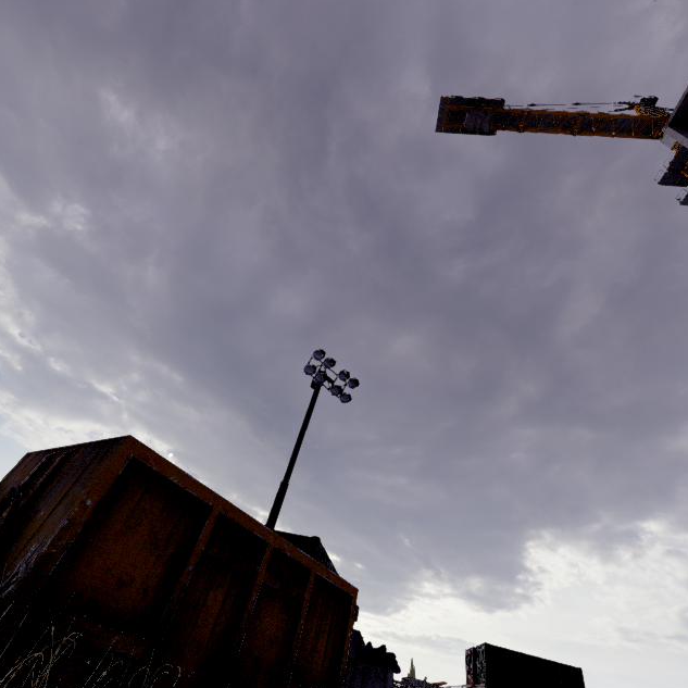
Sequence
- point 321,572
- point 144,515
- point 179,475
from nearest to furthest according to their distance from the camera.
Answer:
point 144,515 → point 179,475 → point 321,572

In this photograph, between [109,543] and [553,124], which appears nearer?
[109,543]

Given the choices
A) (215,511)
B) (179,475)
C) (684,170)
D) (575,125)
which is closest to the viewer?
(179,475)

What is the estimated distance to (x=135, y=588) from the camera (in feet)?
7.99

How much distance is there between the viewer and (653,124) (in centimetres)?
3539

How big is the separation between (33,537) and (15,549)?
0.14m

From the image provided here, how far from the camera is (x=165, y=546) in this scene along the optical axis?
2670 millimetres

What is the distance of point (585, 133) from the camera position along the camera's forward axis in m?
36.6

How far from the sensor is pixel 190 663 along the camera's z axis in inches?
104

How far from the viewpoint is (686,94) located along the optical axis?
16788 mm

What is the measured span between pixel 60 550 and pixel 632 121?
5156cm

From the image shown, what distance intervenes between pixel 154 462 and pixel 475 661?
33.7 meters

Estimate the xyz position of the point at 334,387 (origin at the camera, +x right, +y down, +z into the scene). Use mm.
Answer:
(-458, 2048, 16373)

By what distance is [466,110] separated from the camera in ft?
124

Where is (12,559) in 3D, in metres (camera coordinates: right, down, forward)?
(-2.04, 1.32, 2.14)

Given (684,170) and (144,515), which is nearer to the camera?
(144,515)

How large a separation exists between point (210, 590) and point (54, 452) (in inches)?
70.8

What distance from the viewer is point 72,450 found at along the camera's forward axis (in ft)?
9.36

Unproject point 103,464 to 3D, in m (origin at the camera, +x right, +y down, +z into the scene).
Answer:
(-1.68, 0.84, 2.43)

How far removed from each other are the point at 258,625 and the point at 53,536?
2.05m

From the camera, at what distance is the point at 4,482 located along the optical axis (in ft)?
10.4

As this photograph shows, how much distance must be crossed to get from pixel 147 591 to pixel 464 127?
4475 centimetres

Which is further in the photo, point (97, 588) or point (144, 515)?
point (144, 515)
